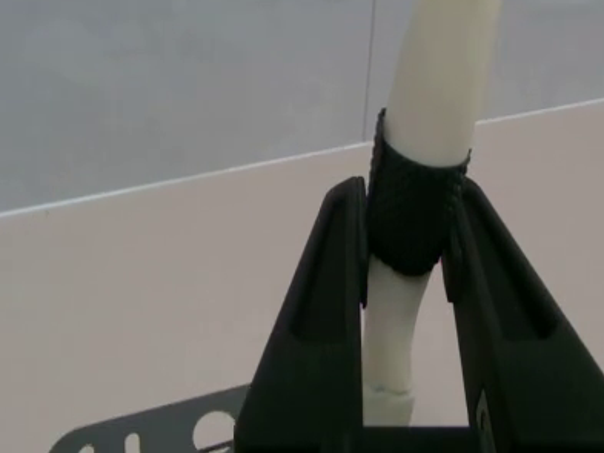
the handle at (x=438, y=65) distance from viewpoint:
9 centimetres
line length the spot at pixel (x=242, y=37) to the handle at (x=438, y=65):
50 centimetres
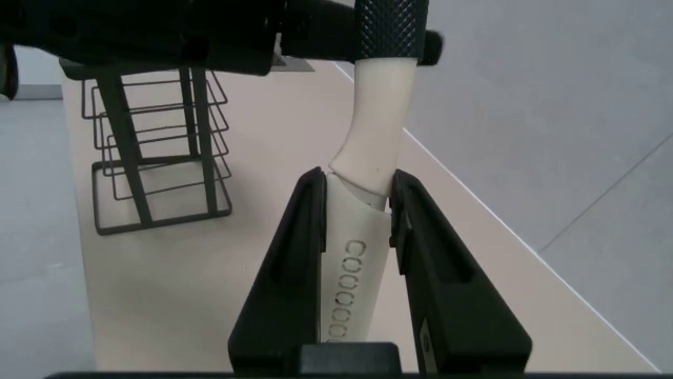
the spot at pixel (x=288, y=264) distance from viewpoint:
8 centimetres
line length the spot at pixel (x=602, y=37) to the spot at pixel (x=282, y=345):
54 centimetres
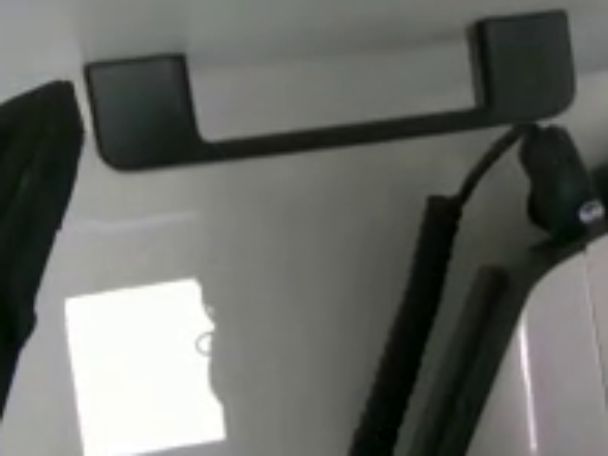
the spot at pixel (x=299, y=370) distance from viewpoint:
60 centimetres
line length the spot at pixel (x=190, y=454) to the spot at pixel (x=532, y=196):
24 centimetres
